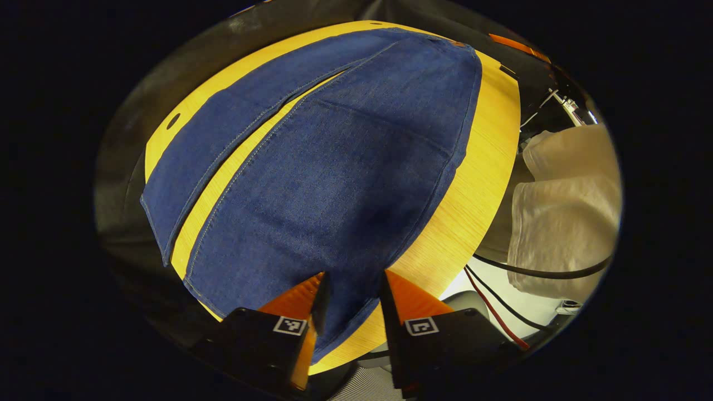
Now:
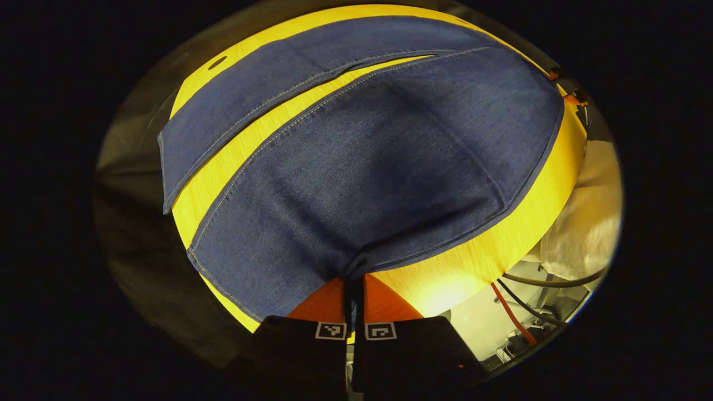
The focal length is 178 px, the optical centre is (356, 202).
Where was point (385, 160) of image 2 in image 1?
[333, 157]
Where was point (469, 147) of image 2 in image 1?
[398, 125]
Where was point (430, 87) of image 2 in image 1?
[351, 94]
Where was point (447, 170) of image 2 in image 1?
[386, 148]
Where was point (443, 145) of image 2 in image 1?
[375, 131]
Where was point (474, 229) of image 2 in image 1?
[436, 185]
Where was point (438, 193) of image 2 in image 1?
[386, 167]
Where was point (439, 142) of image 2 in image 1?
[371, 131]
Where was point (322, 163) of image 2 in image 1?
[285, 176]
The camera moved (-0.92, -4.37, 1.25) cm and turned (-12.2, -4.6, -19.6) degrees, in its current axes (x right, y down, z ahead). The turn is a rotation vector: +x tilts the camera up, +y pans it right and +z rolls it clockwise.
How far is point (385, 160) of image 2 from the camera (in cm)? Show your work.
Same point in image 1: (333, 157)
Lens distortion: too large to triangulate
Estimated depth ≈ 13.1 cm
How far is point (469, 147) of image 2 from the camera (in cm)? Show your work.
Same point in image 1: (398, 125)
Lens distortion: too large to triangulate
Estimated depth ≈ 12.1 cm
